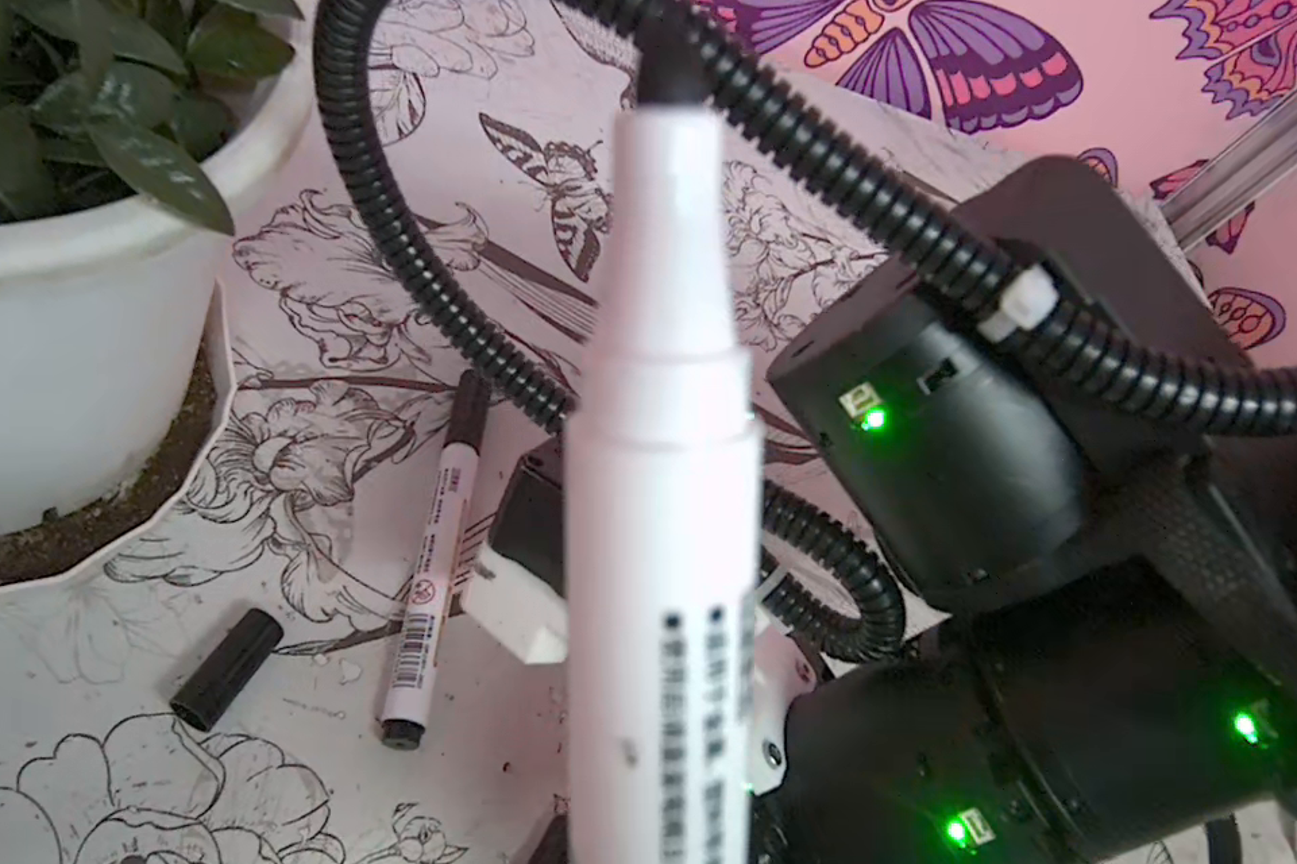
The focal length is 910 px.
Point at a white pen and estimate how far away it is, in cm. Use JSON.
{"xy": [660, 434], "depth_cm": 5.6}
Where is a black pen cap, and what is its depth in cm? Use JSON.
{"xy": [255, 636], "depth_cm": 27.5}
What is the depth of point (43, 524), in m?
0.268
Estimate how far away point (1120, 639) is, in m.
0.178
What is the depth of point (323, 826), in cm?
26.9
